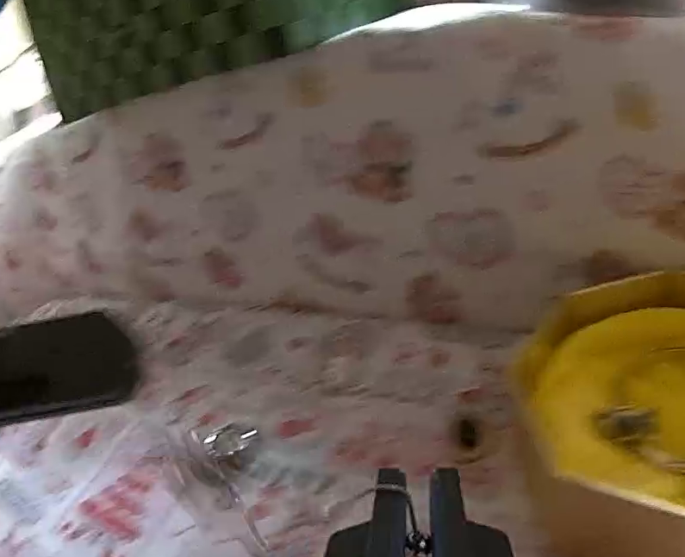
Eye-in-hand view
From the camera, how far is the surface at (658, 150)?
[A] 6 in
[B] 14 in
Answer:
A
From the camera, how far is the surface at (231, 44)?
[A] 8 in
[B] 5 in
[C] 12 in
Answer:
A
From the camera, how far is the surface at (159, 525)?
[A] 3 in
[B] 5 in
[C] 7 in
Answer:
C
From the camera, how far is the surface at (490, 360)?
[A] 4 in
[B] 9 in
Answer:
B
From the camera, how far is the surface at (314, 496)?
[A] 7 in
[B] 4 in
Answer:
A
